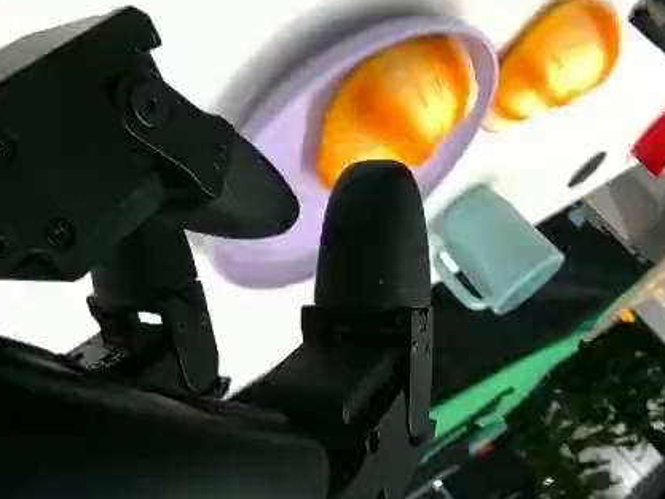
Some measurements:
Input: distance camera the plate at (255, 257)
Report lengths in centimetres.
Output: 37.8 cm.
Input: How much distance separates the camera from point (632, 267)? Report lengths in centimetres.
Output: 115.6 cm.
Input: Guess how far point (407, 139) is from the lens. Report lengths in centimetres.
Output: 32.0 cm.
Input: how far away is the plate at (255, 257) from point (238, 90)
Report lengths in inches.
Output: 4.7 in.
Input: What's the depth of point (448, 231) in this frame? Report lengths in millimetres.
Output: 558 mm.
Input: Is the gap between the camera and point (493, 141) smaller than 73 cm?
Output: Yes.
